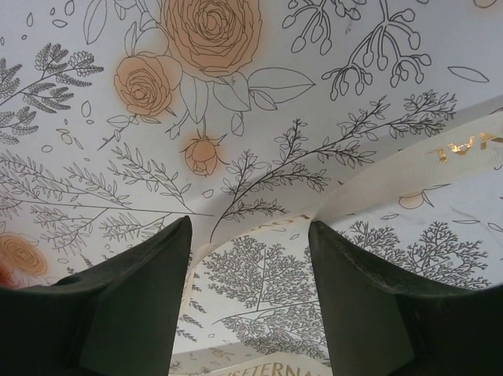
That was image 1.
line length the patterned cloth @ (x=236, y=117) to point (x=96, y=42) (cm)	7
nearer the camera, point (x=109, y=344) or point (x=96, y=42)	point (x=109, y=344)
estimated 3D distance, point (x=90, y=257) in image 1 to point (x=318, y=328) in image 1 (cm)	15
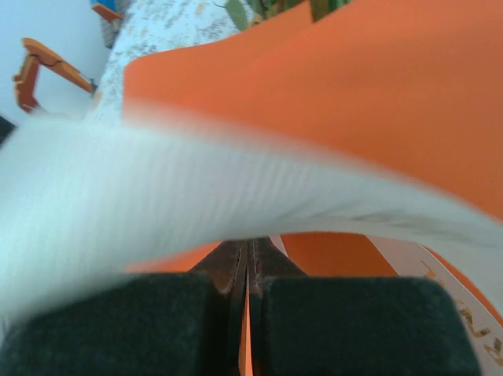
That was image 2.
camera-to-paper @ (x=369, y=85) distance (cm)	14
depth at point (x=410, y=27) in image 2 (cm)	13
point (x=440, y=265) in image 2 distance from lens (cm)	15
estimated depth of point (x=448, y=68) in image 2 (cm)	13
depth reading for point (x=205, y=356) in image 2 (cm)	4
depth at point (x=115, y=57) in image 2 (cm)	51
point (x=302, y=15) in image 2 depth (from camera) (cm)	19
